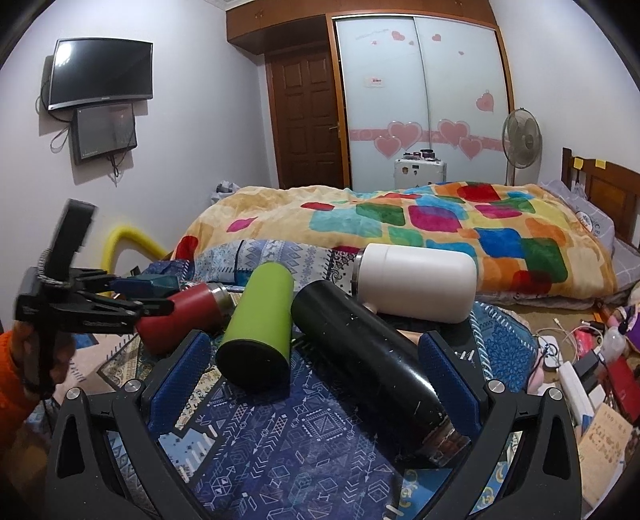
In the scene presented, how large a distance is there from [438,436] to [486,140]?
224.1 cm

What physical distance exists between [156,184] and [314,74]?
2050mm

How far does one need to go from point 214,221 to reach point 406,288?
2.314ft

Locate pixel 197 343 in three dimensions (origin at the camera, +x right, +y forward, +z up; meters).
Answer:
(-0.052, 0.098, -0.035)

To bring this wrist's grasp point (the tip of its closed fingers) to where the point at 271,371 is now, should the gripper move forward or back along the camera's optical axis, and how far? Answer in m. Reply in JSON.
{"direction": "forward", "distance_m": 0.065}

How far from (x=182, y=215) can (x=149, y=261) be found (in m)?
0.419

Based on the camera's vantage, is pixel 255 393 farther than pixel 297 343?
No

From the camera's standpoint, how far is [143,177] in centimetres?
116.7

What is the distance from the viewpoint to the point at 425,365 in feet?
0.330

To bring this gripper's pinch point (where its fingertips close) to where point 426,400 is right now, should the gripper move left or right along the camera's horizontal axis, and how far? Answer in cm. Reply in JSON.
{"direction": "right", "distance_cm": 6.8}

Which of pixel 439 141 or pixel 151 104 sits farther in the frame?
pixel 439 141

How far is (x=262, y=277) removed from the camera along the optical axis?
0.293m

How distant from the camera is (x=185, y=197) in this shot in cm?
154.9

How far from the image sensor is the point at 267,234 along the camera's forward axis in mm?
596

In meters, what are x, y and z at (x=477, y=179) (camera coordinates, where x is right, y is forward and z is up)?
(1.388, 1.653, 0.721)

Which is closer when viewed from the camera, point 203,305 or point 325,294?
point 325,294

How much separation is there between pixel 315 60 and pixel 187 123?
5.380 ft

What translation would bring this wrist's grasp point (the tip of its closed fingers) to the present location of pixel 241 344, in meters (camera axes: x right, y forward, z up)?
(-0.057, 0.053, -0.025)

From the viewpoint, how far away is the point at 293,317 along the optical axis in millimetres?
249

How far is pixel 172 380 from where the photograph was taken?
7.4cm

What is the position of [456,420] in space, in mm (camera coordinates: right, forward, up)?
(54, 67, -58)

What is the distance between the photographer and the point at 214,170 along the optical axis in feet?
6.005

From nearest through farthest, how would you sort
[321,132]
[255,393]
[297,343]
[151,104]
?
[255,393] → [297,343] → [151,104] → [321,132]

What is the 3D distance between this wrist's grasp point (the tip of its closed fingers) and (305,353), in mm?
131

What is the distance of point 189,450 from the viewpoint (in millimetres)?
143

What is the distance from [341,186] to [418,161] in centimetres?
124.5

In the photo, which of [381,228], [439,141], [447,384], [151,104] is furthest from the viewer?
[439,141]
